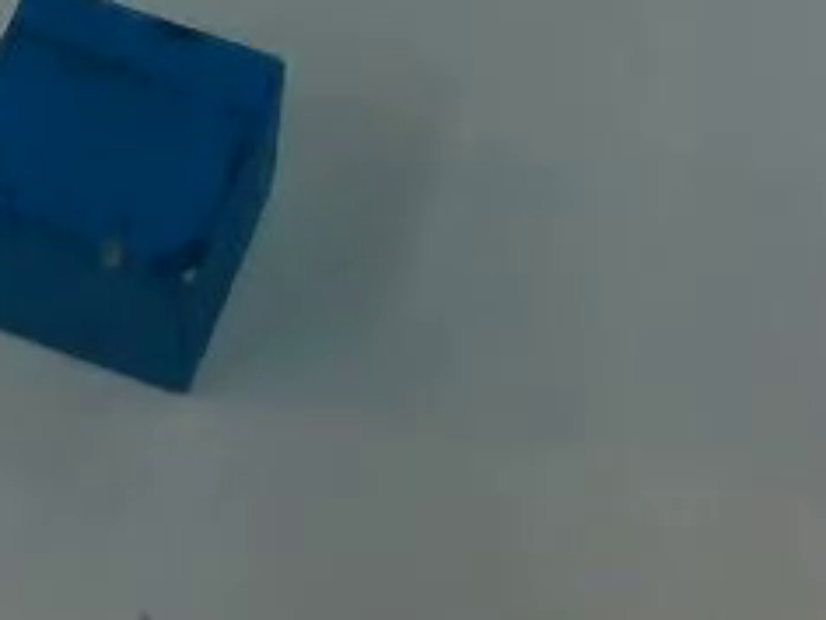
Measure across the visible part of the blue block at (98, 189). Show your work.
True size ≈ 6.6 cm
Edges: (43, 343), (162, 17)
Size in the image = √((162 - 43)² + (343 - 17)²) = 347 px
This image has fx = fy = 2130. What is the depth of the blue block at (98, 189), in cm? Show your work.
Depth = focal length × true size / size in the image = 2130 × 6.6 / 347 = 40.5 cm
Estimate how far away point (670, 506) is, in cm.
39.9
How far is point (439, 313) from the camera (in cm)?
41.6
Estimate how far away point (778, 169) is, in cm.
43.1
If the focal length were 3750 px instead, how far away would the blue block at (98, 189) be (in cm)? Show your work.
Depth = focal length × true size / size in the image = 3750 × 6.6 / 347 = 71.3 cm
